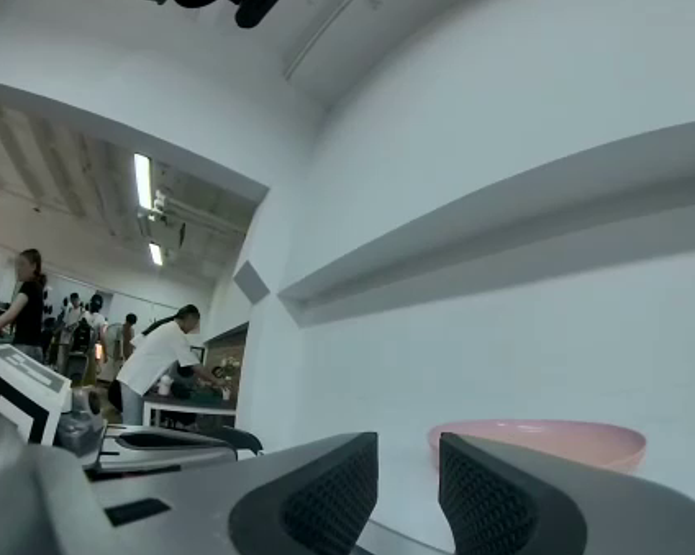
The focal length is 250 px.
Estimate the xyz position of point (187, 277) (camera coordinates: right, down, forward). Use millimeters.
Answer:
(-3473, -70, 5177)

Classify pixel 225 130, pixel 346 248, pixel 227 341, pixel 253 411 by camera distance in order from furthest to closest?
pixel 227 341
pixel 225 130
pixel 253 411
pixel 346 248

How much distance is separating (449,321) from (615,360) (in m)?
0.387

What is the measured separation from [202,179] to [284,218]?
691 mm

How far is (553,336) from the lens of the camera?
1.192 ft

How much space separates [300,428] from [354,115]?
5.542 ft

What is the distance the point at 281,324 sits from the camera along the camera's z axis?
1.312 metres

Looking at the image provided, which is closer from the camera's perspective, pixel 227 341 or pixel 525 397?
pixel 525 397

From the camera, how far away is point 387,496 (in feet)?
1.787

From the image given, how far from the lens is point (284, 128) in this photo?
5.771ft

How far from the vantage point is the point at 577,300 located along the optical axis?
343 mm

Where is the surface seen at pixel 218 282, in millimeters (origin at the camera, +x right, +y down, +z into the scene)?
(-2628, 56, 5000)

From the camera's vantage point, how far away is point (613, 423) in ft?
0.704

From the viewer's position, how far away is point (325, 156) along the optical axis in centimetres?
147.5

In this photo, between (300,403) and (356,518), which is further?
(300,403)

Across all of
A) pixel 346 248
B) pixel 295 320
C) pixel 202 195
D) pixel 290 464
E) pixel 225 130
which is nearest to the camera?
pixel 290 464

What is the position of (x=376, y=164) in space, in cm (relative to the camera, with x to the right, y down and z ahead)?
(9.1, -41.1, 86.9)

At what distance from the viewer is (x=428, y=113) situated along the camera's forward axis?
0.710m

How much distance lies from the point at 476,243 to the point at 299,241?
90.6cm

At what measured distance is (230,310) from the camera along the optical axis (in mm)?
2900

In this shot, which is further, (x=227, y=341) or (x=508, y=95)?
(x=227, y=341)

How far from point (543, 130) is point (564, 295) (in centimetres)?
33.7

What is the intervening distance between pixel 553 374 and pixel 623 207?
38.2cm
